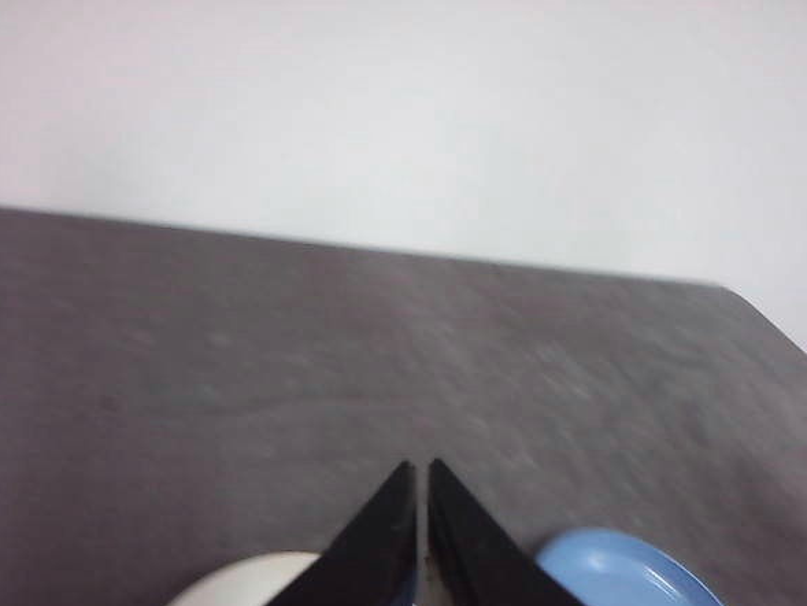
Q: Lining up with the white plate located at (x=236, y=603) — what's the left/right and up/down move for the gripper?
A. 12.1 cm right, 23.5 cm up
B. 12.1 cm right, 23.5 cm down
C. 12.1 cm left, 23.5 cm down
D. 12.1 cm left, 23.5 cm up
A: C. 12.1 cm left, 23.5 cm down
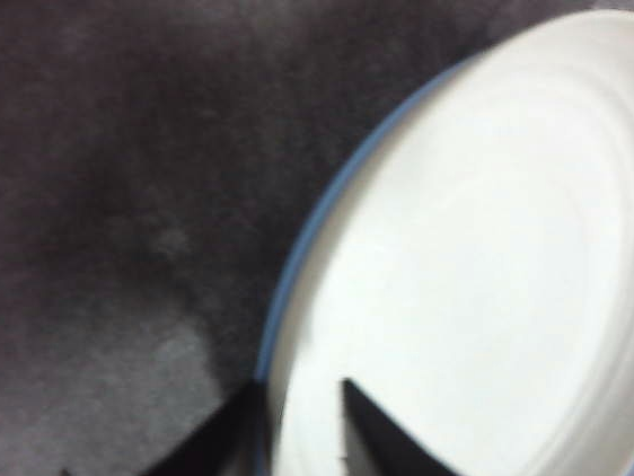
Q: Lining up with the white plate located at (x=475, y=281) — what's the left/right and up/down move for the gripper?
A. 5.8 cm left, 0.7 cm up
B. 5.8 cm right, 0.7 cm up
A: B. 5.8 cm right, 0.7 cm up
